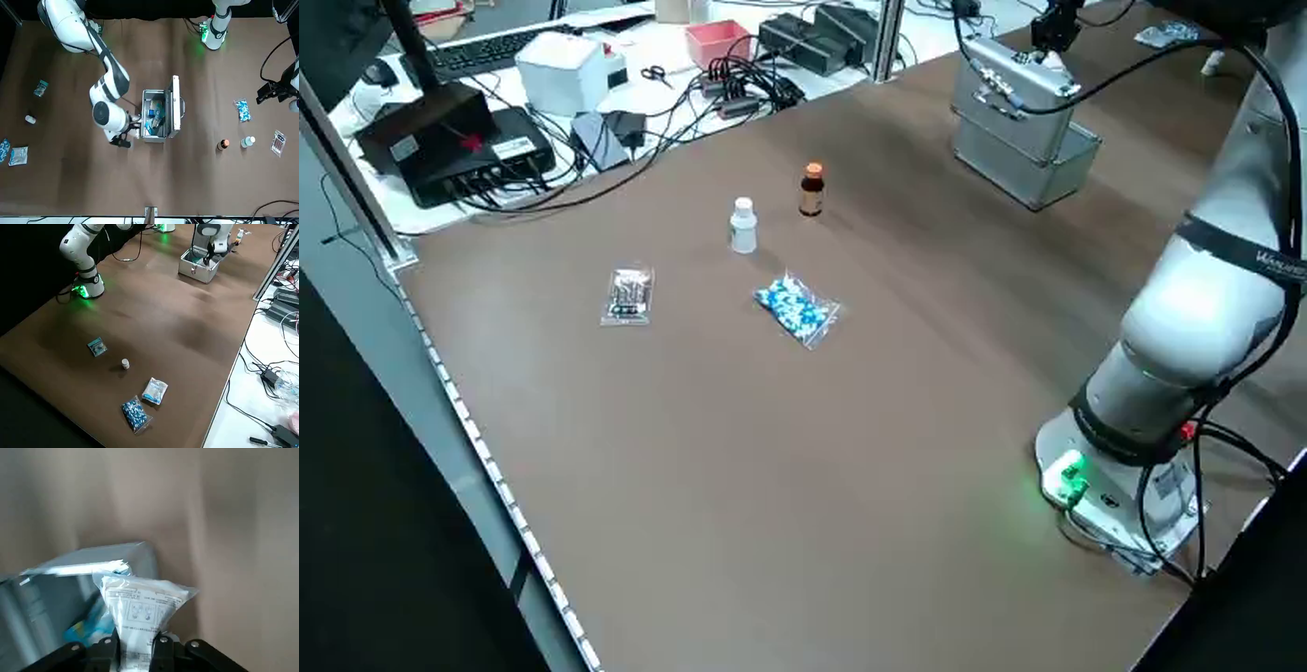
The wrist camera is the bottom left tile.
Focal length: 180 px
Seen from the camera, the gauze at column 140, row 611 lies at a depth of 0.115m.
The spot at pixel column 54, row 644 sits 0.291m from the camera.
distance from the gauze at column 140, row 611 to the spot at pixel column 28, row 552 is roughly 0.362m
